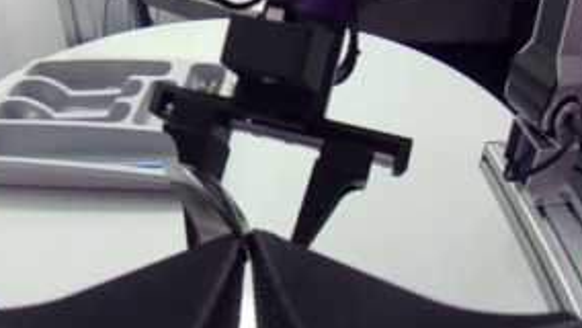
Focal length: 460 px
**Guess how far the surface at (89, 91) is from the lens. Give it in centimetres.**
67.8

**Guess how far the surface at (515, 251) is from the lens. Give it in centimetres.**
45.2

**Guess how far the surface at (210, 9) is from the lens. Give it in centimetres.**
115.5

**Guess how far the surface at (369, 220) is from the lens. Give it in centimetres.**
49.6

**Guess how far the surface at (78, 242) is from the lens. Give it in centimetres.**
46.5

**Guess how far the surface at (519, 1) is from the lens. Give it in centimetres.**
188.1

